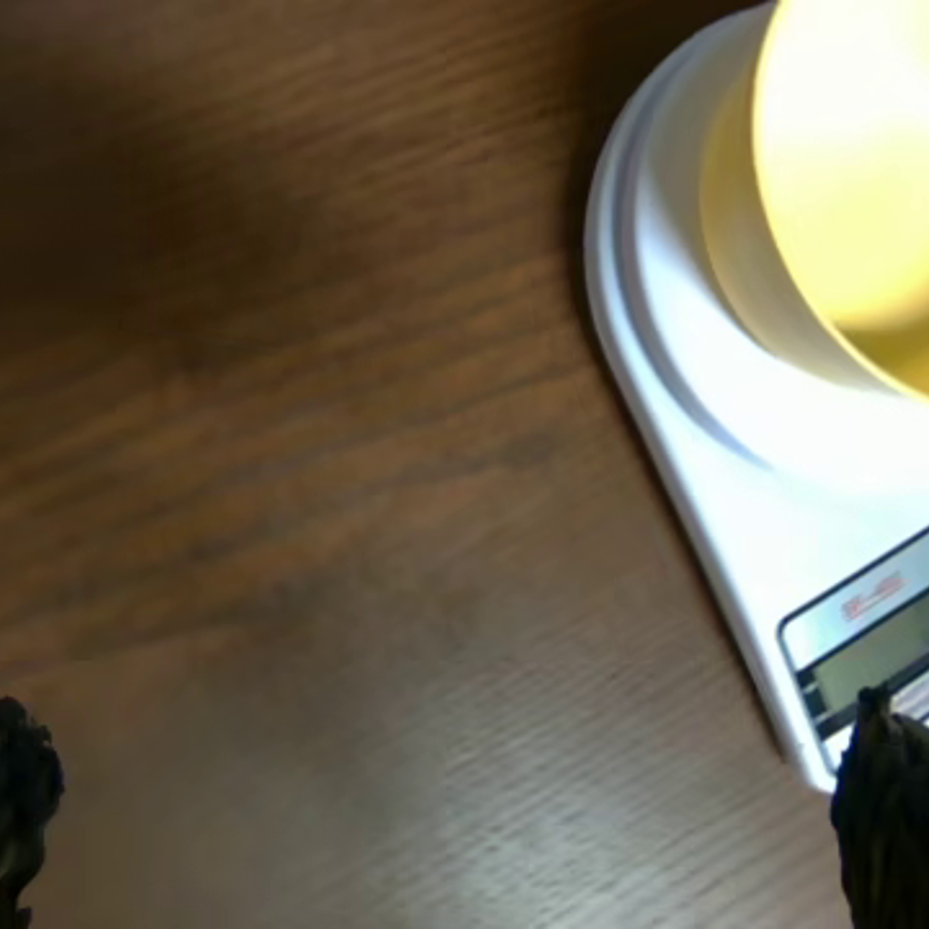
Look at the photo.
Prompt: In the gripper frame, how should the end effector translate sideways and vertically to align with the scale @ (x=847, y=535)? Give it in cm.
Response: 11.7 centimetres to the right and 5.5 centimetres down

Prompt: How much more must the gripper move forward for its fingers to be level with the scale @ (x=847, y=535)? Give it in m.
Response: 0.142 metres

